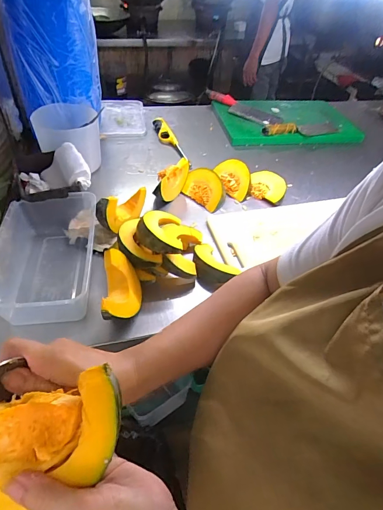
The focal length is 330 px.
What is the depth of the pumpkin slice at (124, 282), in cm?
53.3
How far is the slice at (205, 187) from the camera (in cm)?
80.4
